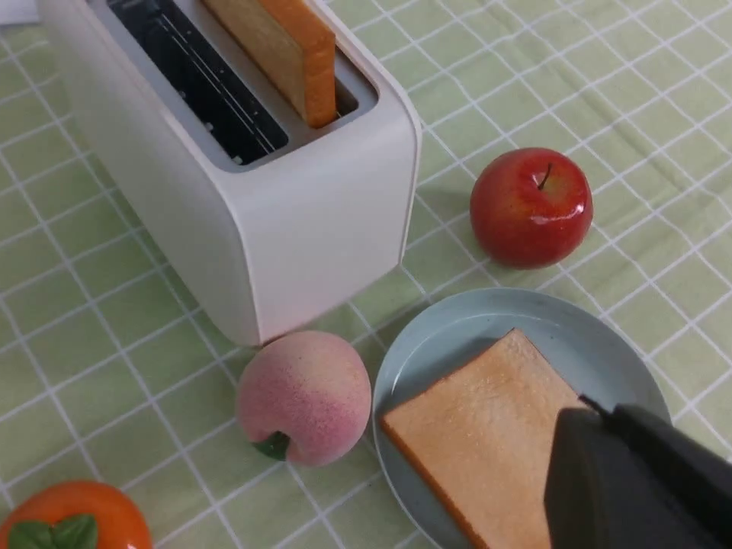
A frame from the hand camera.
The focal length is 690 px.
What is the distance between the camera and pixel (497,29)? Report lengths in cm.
Approximately 60.5 cm.
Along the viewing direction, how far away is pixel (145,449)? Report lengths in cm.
Approximately 40.3 cm.
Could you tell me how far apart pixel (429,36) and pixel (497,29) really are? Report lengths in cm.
Approximately 6.0 cm.
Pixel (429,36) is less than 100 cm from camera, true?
Yes.
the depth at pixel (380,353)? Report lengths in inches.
Approximately 17.5 in.
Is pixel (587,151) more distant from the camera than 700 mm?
No.
